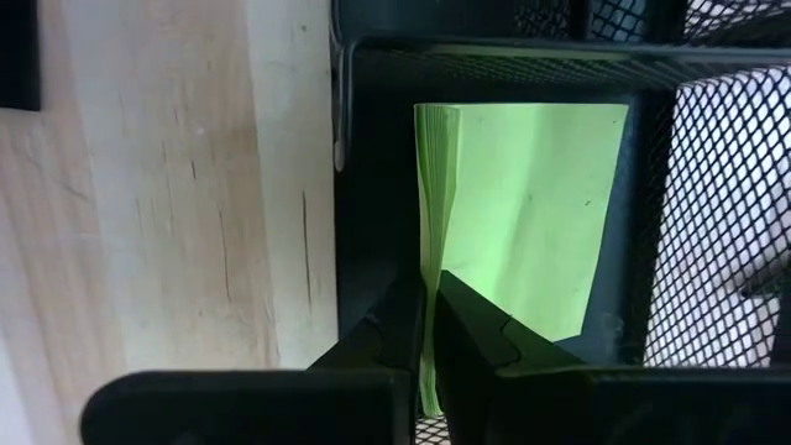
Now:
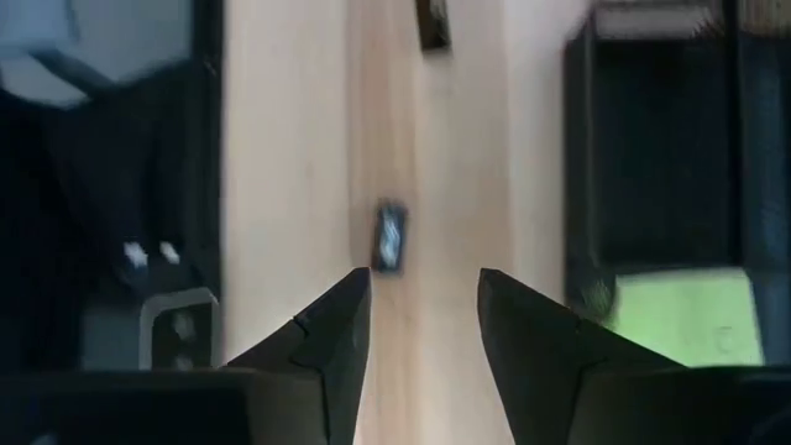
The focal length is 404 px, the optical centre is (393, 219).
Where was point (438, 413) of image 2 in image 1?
[152, 340]
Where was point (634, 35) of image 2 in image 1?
out of view
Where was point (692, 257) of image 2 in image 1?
[521, 82]
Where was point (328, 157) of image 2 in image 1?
out of view
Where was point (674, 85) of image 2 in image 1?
out of view
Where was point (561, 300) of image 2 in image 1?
[335, 155]
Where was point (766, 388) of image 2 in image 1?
on the gripper
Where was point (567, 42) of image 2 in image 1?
out of view
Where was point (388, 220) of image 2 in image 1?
out of view
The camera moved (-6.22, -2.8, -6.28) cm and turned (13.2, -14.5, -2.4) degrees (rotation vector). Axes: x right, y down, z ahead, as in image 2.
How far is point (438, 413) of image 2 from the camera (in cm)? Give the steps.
Same point in image 1: (152, 340)
Lens distortion: small
With the camera's turn undone = (152, 340) rotated by (-13.2, 14.5, 2.4) degrees = (253, 422)
Shift in x = 253 - 438 = -185 px
Pixels from centre = 253 - 393 = -140 px
Depth = (focal length * move right - pixels from centre * move ahead) / shift = (404 * (-6.22) - (-140) * (-6.28)) / (-185) = (-2512.88 - 879.2) / (-185) = -3392.08 / (-185) = 18.3 cm
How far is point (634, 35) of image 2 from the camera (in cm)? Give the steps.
Same point in image 1: out of view, so can't triangulate
Estimated depth ≈ 18.0 cm
